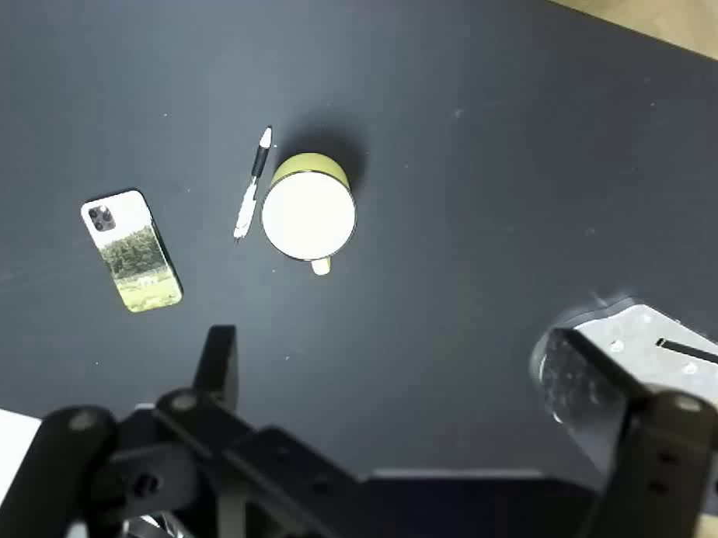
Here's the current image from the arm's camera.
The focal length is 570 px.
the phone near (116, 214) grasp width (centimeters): 8
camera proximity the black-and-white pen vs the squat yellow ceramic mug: squat yellow ceramic mug
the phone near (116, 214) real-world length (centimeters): 15
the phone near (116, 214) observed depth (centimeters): 66
